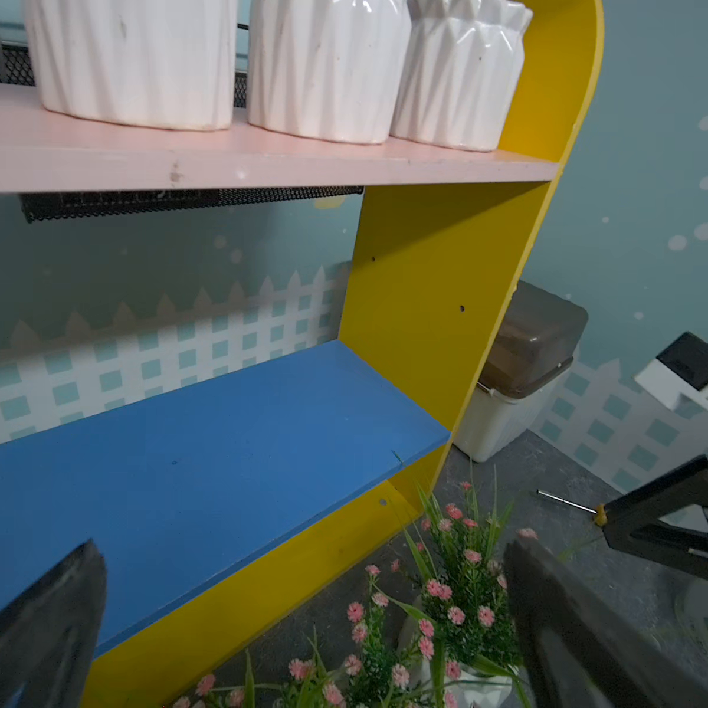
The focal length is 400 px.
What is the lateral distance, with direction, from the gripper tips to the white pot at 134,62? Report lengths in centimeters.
I'd say 6.7 cm to the left.

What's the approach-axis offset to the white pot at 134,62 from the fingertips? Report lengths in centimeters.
About 12.5 cm.

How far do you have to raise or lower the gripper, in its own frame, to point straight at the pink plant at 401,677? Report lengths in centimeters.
It's 17.9 cm down.

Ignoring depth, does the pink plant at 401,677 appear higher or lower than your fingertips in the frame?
The pink plant at 401,677 is lower in the frame.

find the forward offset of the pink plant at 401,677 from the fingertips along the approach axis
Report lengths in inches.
The pink plant at 401,677: 2.4 in.

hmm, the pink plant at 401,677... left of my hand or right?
Right, I think.

